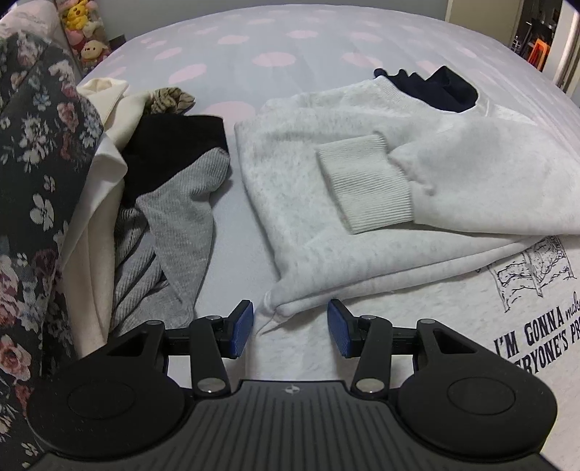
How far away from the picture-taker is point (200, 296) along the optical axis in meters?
0.175

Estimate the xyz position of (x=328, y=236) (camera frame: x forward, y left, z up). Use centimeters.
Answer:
(16.1, -2.2, 0.1)

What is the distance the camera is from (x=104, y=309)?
138 millimetres

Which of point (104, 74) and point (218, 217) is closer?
point (218, 217)

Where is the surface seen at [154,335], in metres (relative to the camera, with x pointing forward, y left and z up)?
(0.079, 0.047, -0.033)

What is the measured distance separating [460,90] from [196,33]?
2.227 ft

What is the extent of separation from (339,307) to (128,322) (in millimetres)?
141

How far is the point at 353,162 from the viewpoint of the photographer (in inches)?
7.64

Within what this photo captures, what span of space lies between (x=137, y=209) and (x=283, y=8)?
0.924 m

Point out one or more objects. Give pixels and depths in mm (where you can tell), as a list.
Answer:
- light grey sweatshirt [362,203]: 174 mm
- floral fabric [32,162]
- ribbed cuff [366,181]: 183 mm

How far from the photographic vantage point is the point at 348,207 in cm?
17.4

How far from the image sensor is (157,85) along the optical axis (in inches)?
13.91

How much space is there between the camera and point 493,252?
0.547ft

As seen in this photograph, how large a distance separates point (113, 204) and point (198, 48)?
499 millimetres

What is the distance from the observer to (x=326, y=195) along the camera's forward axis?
184 mm

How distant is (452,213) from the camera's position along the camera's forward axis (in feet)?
0.562

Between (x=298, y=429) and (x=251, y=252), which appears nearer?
(x=298, y=429)
